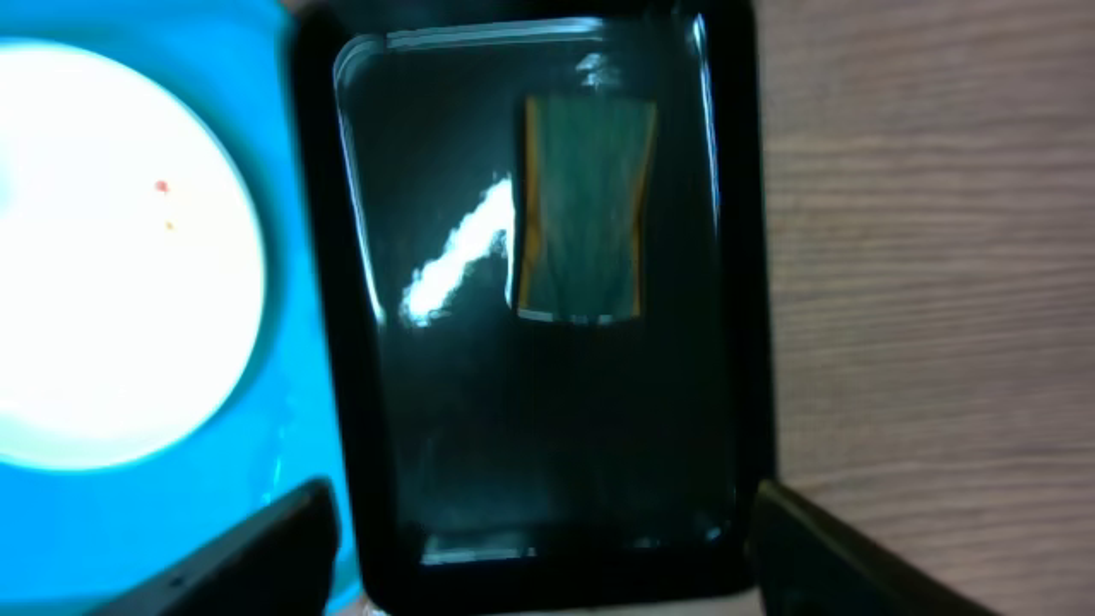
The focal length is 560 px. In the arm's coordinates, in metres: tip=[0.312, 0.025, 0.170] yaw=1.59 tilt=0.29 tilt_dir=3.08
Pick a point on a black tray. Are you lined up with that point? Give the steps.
Black tray: pixel (556, 445)
Going straight down, the gripper lands at: (535, 328)
Gap right in the image ≈ 0.011 m
Gap up in the image ≈ -0.059 m
Image right, in the arm's axes = (cos(yaw), sin(yaw)) = (cos(1.59), sin(1.59)) = (-0.019, 1.000)
Image up, in the arm's axes = (-sin(yaw), cos(yaw)) = (-1.000, -0.019)
Move = gap right · image right + gap up · image up = 0.011 · (-0.019, 1.000) + (-0.059) · (-1.000, -0.019) = (0.059, 0.012) m
Target = tip + move = (0.312, 0.025) + (0.059, 0.012) = (0.371, 0.037) m
Distance to move = √(0.059² + 0.012²) = 0.060 m
Lined up (within 0.02 m)? 0.060 ≥ 0.02, so no
